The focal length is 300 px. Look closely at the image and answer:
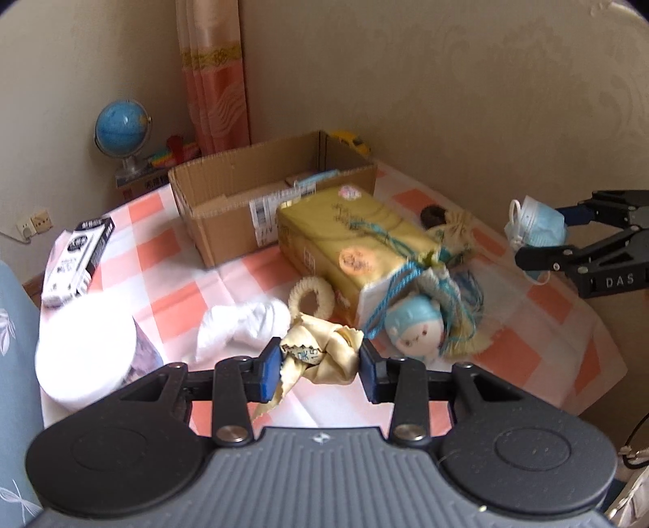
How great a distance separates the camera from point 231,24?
61.2 cm

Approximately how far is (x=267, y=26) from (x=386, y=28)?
1.324ft

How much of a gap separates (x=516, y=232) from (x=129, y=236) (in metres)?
0.450

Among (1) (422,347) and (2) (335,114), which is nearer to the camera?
(1) (422,347)

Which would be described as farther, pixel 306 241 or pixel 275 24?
pixel 275 24

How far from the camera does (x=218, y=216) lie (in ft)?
0.889

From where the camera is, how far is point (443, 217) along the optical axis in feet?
1.173

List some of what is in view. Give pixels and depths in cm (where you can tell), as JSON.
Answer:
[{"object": "orange-and-white checked cloth", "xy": [175, 301], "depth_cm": 28.3}, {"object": "yellow-gold tissue pack", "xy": [349, 240], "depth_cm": 25.0}, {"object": "white-lidded clear jar", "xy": [87, 358]}, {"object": "black-and-white carton", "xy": [77, 256], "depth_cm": 30.3}, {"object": "cream knitted ring", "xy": [310, 295]}, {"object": "crumpled white cloth", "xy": [243, 325], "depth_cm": 23.0}]

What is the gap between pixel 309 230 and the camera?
26.1 centimetres

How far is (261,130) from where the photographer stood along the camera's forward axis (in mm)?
830

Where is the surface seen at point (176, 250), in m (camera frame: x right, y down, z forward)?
(-0.174, -0.028, 0.336)

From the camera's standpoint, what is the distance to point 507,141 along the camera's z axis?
0.303 metres

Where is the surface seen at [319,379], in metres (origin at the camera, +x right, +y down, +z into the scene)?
(0.000, 0.051, 0.140)

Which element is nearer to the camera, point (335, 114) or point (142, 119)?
point (335, 114)

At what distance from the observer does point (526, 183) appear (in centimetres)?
30.7

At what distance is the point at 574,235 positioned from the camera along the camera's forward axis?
27.3 cm

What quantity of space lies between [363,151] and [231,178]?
231 mm

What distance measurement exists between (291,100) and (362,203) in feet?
1.651
